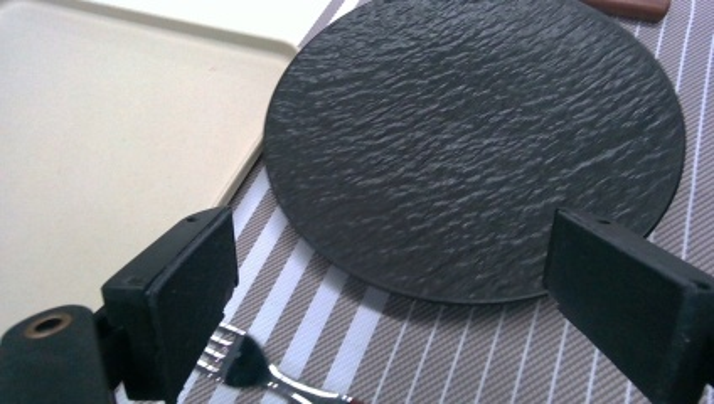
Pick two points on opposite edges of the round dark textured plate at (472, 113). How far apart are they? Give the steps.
True size ≈ 20.1 cm
Opposite edges: (265, 151), (684, 151)
Size in the image = 684 - 265 = 419 px
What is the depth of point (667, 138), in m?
0.167
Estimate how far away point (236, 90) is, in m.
0.257
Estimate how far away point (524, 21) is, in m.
0.220
